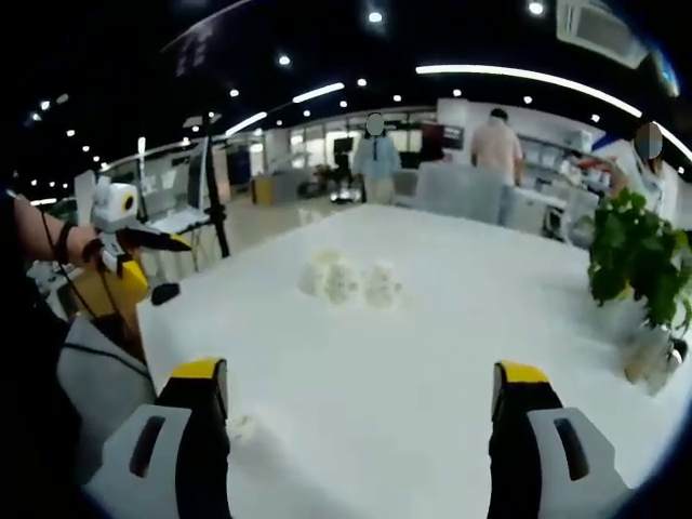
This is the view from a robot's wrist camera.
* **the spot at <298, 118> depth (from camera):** 17.2 feet
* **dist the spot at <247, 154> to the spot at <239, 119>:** 3.5 feet
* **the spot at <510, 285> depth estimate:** 1.6 feet
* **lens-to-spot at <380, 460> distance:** 0.6 feet
